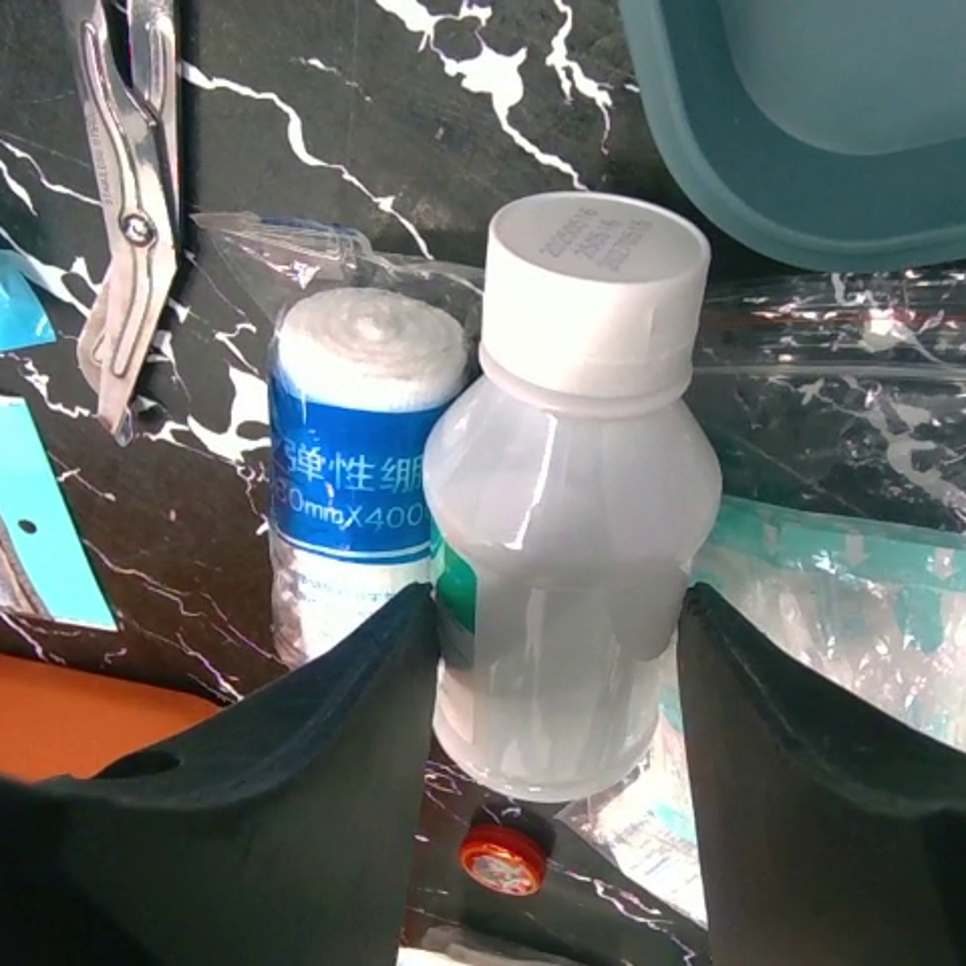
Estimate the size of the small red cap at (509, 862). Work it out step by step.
Physical span ≈ 2.6 cm
Endpoints: (461, 846), (545, 874)
Span in pixels = √((545 − 461)² + (874 − 846)²) = 89 px
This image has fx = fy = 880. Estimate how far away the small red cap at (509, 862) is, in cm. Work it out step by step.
Distance from the camera = focal length × physical span ÷ span in pixels = 880 × 2.6 ÷ 89 = 25.7 cm
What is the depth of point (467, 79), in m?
0.128
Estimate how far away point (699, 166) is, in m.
0.098
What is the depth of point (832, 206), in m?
0.104
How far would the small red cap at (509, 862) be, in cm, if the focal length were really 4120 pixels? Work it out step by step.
Distance from the camera = focal length × physical span ÷ span in pixels = 4120 × 2.6 ÷ 89 = 120.4 cm
